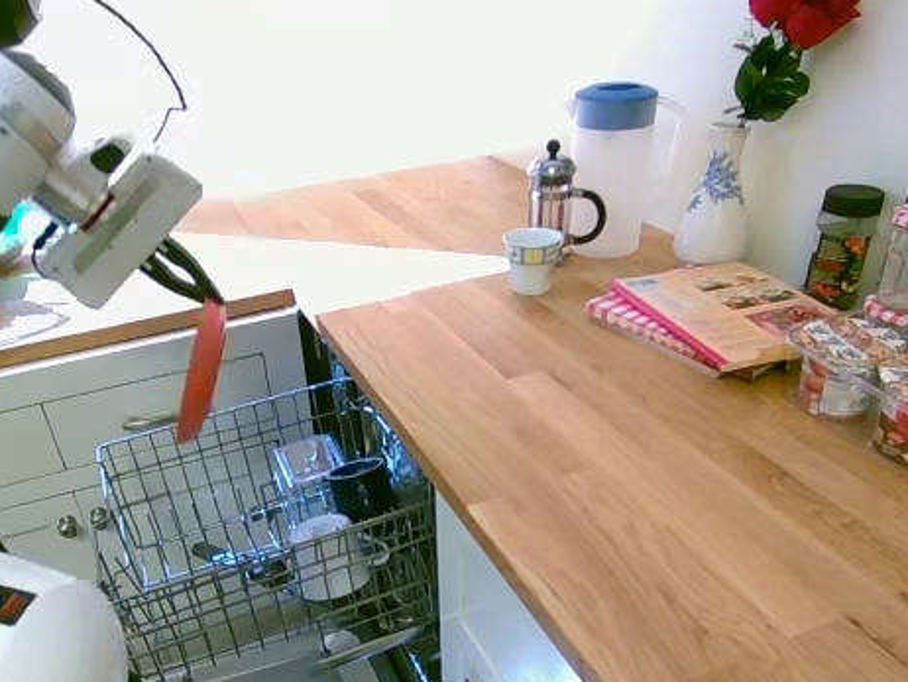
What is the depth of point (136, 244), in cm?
84.1
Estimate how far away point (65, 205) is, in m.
0.78
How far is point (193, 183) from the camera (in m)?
0.81
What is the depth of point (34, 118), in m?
0.67
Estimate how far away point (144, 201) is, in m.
0.82
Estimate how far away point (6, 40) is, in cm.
35.4
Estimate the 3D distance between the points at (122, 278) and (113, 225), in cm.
6.0
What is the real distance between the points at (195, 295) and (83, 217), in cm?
14.5
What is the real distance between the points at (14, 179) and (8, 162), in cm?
1.6
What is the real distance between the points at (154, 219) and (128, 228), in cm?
3.0
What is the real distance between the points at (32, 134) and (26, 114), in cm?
1.6
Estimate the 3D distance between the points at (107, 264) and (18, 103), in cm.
20.9
